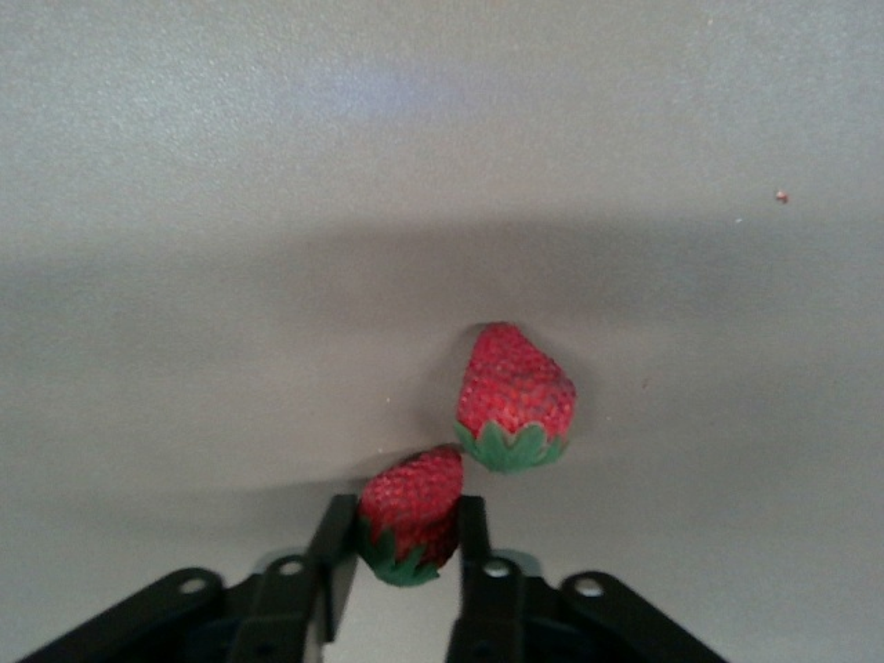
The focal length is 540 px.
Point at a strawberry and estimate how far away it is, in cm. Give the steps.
Pixel: (517, 401)
Edge pixels: (501, 472), (530, 342)
Size in pixels = sqrt((530 - 501)**2 + (472 - 342)**2) = 133 px
Actual size ~ 3.5 cm
Distance = focal length * actual size / size in pixels = 540 * 3.5 / 133 = 14.2 cm
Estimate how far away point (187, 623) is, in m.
0.101
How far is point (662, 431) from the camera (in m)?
0.164
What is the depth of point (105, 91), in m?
0.132
